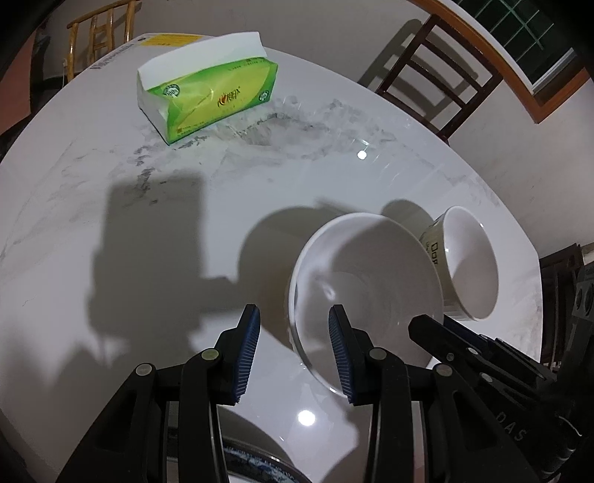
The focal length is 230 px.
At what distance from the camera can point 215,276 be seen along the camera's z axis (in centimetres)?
16.1

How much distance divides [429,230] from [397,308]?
0.083 m

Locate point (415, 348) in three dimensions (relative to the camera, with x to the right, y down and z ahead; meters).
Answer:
(0.083, 0.067, 0.134)

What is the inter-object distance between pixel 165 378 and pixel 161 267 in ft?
0.345

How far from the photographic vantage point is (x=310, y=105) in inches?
10.04

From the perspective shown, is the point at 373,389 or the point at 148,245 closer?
the point at 373,389

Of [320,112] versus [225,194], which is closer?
[225,194]

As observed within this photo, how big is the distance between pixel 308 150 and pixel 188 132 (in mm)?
126

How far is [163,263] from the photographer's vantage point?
15.2 centimetres

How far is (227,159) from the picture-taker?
0.194m

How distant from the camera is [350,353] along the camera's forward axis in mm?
77

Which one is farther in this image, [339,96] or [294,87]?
[339,96]

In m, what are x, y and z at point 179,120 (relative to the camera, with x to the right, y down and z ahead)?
(-0.104, -0.117, 0.159)

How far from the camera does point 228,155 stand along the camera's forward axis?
19.6cm

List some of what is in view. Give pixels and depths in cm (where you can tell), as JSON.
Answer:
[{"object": "green tissue pack", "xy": [211, 100], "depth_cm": 16.5}, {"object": "table", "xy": [111, 223], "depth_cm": 14.5}, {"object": "blue-rimmed patterned dish", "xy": [256, 464]}]

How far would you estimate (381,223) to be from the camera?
139mm

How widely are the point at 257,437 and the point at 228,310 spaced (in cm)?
10.4

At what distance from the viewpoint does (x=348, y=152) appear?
0.243 meters
